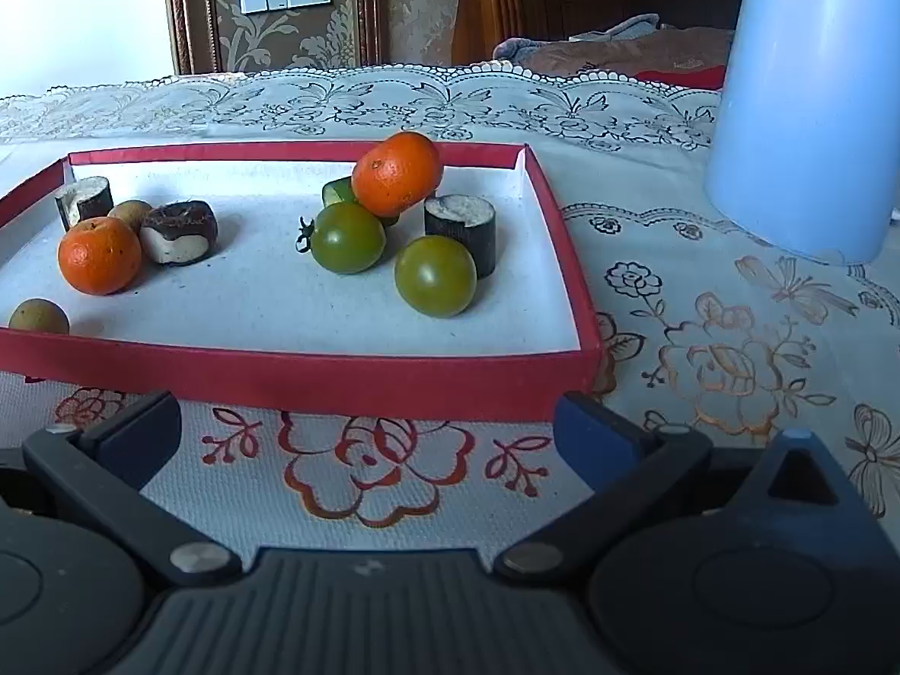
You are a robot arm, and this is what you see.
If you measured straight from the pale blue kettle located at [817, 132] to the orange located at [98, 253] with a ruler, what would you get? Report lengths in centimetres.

39 centimetres

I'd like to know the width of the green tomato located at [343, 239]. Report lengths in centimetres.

Close to 3 centimetres.

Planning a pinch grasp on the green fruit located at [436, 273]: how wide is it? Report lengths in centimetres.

Best guess: 3 centimetres.

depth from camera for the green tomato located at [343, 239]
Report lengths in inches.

Approximately 10 inches.

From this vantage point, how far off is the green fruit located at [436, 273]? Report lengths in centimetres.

Close to 22 centimetres.

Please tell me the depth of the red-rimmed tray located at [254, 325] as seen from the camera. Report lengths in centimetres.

I'd estimate 24 centimetres.

